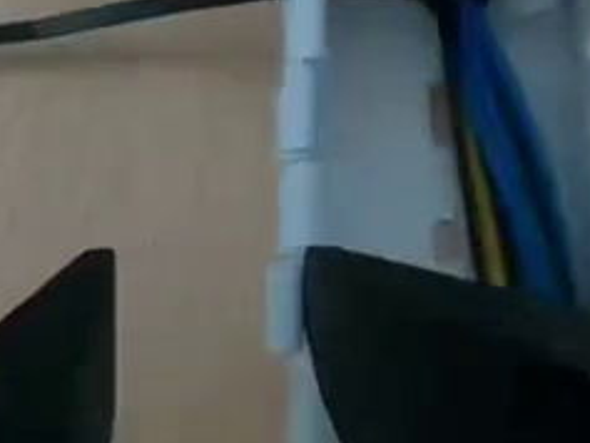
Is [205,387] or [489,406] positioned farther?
[205,387]

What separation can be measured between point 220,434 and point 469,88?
0.080 meters

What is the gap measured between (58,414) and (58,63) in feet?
0.423

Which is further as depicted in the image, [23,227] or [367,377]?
[23,227]

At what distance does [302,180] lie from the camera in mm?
153

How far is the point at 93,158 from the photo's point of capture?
17.0 cm

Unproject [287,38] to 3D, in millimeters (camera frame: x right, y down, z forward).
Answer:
(-2, -36, 159)

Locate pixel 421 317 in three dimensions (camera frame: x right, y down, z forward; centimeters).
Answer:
(1.1, 0.9, 7.8)

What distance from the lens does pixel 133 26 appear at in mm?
175

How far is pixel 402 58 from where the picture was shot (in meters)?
0.165

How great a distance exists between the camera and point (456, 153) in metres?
0.162

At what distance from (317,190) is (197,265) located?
2.9 centimetres

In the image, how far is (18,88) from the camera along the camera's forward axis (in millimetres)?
175

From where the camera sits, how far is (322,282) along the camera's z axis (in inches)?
3.90

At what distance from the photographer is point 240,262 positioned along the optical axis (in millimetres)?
161

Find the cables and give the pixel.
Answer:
(494, 197)

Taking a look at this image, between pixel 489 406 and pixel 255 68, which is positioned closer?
pixel 489 406
